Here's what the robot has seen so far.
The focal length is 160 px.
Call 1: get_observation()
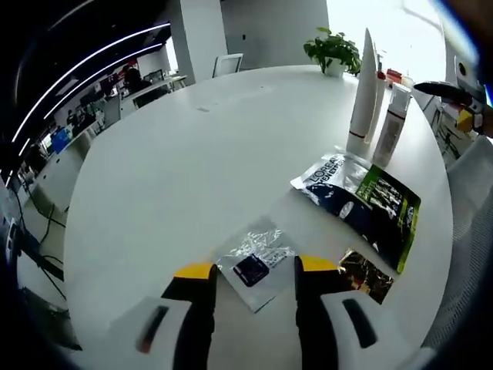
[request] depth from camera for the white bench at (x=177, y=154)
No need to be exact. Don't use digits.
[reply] twenty-five centimetres
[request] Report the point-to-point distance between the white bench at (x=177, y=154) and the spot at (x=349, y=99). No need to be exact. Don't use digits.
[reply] fifty-two centimetres
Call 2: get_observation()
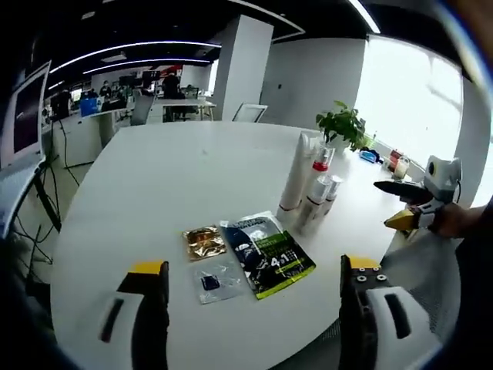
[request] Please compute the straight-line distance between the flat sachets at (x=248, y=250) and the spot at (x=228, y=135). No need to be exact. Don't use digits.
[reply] sixty-seven centimetres
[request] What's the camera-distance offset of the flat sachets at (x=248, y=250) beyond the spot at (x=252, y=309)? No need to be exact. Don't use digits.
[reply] eight centimetres
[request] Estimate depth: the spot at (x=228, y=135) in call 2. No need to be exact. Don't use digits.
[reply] eighty-one centimetres
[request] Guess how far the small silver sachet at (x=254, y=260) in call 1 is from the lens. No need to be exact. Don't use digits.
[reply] thirteen centimetres
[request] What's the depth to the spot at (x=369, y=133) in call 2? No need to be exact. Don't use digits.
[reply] one hundred eighty-seven centimetres
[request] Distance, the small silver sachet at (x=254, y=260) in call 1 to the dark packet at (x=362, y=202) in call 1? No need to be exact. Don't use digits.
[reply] thirteen centimetres
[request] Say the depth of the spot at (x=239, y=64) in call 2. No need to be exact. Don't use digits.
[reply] two hundred twenty-six centimetres
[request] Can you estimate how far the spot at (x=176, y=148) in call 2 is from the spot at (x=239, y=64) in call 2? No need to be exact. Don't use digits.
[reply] two hundred fifty-seven centimetres
